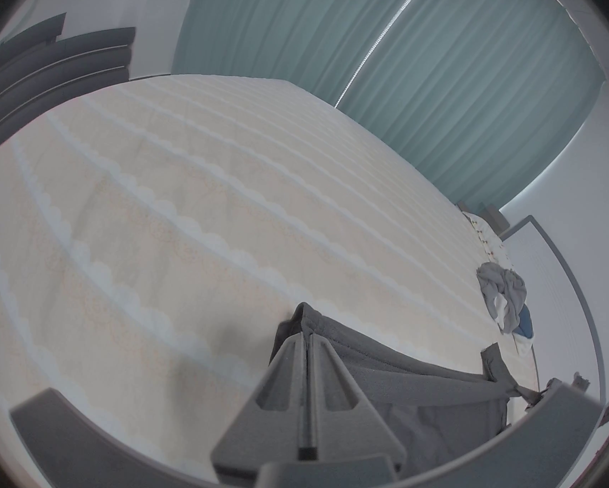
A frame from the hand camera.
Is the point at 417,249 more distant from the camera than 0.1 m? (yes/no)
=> yes
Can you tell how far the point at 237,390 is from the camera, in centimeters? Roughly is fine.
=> 10 cm, roughly.
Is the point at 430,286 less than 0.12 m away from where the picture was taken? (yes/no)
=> no
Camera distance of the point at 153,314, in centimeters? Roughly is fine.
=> Close to 10 cm.
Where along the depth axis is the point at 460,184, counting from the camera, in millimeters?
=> I'd estimate 1253 mm.
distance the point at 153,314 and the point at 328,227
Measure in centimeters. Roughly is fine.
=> I get 20 cm.
